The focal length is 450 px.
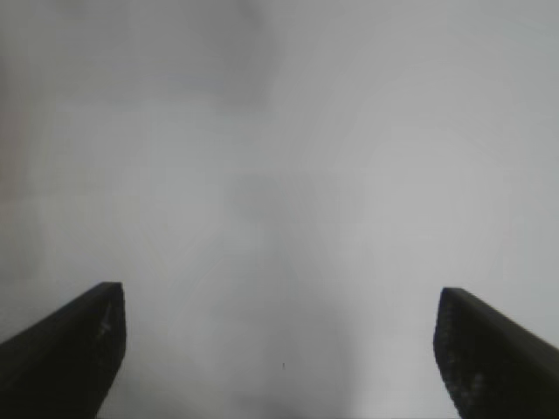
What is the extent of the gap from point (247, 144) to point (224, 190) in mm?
34

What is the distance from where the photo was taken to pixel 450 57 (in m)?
0.247

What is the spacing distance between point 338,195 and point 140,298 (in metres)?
0.153

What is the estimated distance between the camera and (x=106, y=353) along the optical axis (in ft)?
0.352

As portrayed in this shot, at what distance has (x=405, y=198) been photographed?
0.904ft

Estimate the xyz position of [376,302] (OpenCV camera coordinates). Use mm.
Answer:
(59, 69, 299)

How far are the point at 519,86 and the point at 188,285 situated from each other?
0.236 m

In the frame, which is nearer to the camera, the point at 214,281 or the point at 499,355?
the point at 499,355

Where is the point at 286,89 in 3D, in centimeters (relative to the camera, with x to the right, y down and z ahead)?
(-0.1, -6.5, 25.8)

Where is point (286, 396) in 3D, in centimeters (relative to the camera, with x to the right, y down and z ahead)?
(-0.2, 14.3, 32.5)

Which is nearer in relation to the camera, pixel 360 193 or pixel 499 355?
pixel 499 355

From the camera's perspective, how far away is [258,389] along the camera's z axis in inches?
12.72

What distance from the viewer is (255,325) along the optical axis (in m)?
0.308

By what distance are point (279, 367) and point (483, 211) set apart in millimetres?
174

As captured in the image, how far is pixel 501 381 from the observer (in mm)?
91

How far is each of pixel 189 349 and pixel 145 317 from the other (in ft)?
0.127

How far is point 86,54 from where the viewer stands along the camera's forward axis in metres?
0.253

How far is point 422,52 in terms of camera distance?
246 millimetres

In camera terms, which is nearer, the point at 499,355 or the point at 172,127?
the point at 499,355

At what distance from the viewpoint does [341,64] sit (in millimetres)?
250
